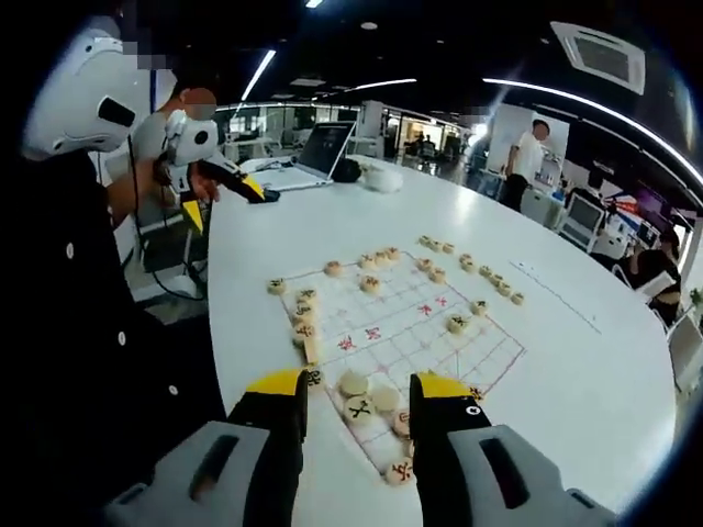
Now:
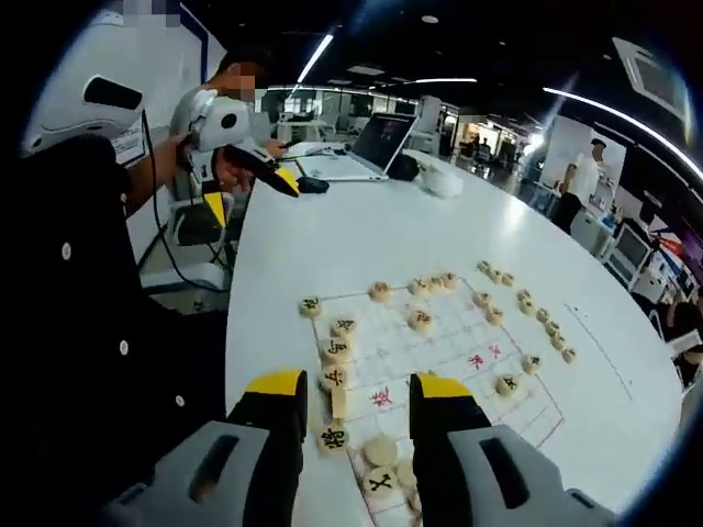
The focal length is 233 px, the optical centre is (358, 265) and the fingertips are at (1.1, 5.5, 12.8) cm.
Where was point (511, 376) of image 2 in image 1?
[459, 315]
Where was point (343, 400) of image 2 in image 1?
[314, 347]
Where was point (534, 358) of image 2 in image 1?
[480, 302]
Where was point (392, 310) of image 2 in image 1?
[345, 280]
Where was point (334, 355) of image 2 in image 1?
[301, 316]
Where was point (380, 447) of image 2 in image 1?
[352, 380]
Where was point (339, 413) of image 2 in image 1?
[313, 358]
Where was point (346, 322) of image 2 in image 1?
[307, 291]
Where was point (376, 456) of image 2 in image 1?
[350, 387]
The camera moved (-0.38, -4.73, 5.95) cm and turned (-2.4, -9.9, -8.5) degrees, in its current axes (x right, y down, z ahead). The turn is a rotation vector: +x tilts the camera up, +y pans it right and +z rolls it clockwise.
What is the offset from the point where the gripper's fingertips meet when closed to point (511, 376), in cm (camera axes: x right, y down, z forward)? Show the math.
In image 1: (459, 315)
Lens distortion: too large to triangulate
Depth ≈ 20.1 cm
Right of the camera ≈ 17.5 cm
Down from the camera ≈ 12.6 cm
From the fingertips = (right, down, depth) - fingertips = (17.5, 12.6, 20.1) - (1.1, 5.5, 12.8) = (16.4, 7.1, 7.3) cm
Between the fingers? no
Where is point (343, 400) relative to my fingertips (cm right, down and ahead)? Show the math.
In image 1: (314, 347)
Lens distortion: too large to triangulate
Depth ≈ 17.8 cm
Right of the camera ≈ -1.3 cm
Down from the camera ≈ 11.7 cm
From the fingertips = (right, down, depth) - fingertips = (-1.3, 11.7, 17.8) - (1.1, 5.5, 12.8) = (-2.4, 6.2, 5.0) cm
Between the fingers? no
